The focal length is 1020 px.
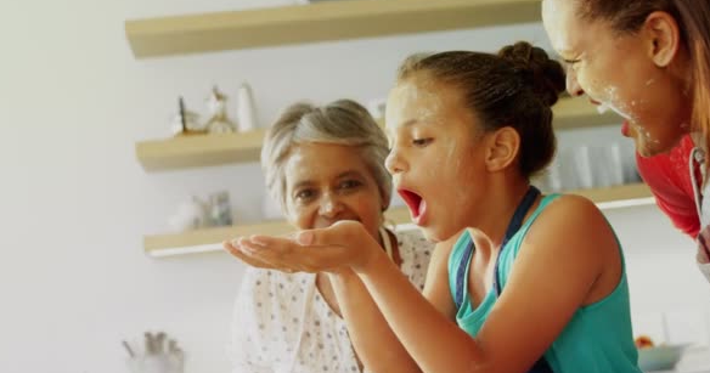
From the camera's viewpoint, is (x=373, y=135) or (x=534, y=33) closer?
(x=373, y=135)

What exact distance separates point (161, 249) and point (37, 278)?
1.90ft

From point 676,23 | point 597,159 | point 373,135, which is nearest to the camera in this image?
point 676,23

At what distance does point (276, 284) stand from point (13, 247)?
1.94 meters

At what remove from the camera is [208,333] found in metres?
3.87

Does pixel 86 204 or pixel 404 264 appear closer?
pixel 404 264

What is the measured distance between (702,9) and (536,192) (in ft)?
1.16

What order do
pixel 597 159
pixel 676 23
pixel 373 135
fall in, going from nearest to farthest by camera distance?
pixel 676 23, pixel 373 135, pixel 597 159

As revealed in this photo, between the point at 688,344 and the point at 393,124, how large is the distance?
244 cm

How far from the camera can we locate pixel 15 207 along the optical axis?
3895 millimetres

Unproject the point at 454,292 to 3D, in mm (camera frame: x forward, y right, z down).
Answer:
(1497, 145, 155)

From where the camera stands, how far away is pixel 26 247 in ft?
12.8

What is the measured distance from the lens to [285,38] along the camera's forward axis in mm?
3870

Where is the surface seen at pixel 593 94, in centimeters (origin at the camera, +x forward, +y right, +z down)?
(127, 30, -11)

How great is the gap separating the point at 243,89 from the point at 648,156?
2660 millimetres

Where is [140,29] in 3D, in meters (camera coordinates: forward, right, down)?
(3.65, -0.77, -0.56)

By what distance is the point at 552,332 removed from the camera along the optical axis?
1.20m

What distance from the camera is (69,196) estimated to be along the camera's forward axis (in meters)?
3.90

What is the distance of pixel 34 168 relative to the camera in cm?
392

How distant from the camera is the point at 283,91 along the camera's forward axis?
13.0 ft

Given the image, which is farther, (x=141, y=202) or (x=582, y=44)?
(x=141, y=202)

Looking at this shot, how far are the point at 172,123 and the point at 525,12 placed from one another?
1.41 metres

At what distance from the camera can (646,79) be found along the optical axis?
48.4 inches
